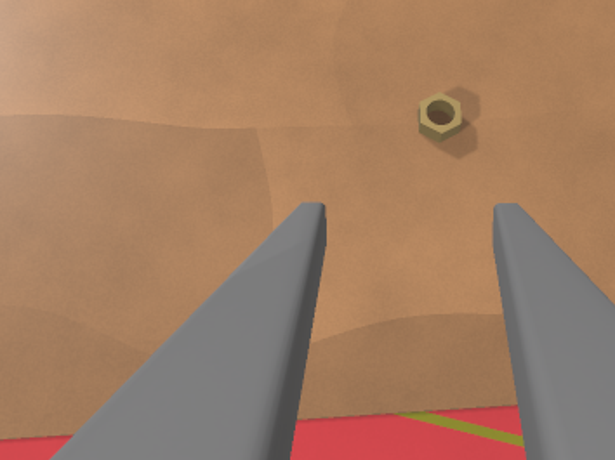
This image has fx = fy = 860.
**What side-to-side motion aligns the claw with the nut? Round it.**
right: 0.01 metres

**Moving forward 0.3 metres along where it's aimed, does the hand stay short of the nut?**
nope

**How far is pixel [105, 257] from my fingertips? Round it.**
0.15 metres

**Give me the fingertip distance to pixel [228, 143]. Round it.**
0.15 metres

